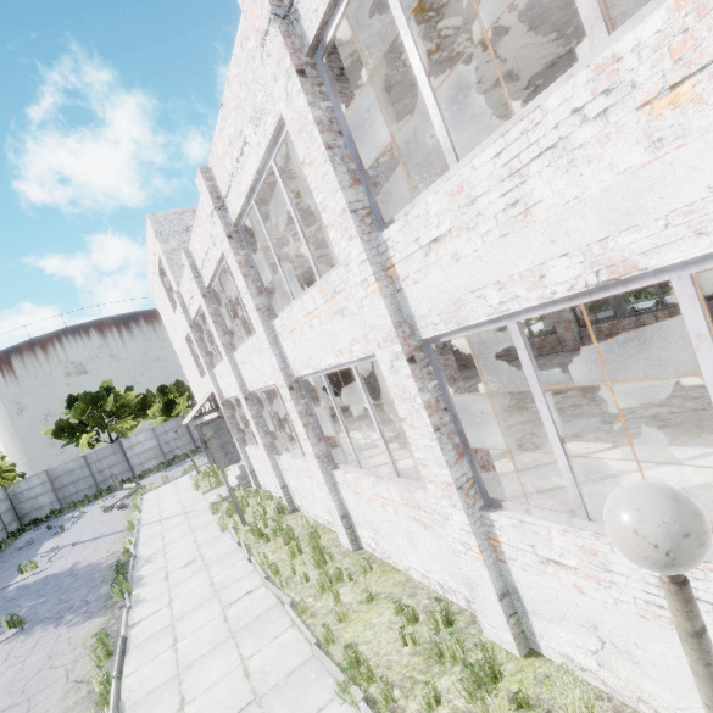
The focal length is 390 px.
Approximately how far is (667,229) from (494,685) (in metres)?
5.13

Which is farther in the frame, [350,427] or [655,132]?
[350,427]

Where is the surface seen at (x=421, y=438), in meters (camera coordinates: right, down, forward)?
(0.81, 1.03, 4.88)

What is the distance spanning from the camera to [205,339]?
16.5 metres

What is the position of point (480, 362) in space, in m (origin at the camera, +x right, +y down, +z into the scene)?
(5.61, 0.29, 17.62)

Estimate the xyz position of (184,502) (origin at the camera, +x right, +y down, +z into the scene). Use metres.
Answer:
(-8.51, 7.25, 19.17)

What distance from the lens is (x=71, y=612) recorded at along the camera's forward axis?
1130 cm

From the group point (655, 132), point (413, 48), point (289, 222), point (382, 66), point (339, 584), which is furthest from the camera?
point (289, 222)

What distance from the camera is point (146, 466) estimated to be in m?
36.9

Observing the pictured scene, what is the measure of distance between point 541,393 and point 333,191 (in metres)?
3.19

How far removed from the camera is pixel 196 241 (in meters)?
11.3

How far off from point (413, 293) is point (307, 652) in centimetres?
592

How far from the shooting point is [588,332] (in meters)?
13.4

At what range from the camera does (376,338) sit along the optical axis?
4951 mm

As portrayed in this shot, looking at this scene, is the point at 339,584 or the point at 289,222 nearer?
the point at 339,584

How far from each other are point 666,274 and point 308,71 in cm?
425

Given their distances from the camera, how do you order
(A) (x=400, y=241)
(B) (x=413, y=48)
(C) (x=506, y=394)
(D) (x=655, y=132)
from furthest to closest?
(C) (x=506, y=394), (A) (x=400, y=241), (B) (x=413, y=48), (D) (x=655, y=132)

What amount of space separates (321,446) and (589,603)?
5.77m

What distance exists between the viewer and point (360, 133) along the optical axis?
475cm

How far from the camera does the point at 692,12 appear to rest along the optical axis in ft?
6.47

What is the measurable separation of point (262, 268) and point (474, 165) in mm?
6224

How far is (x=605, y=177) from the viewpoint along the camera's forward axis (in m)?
2.51
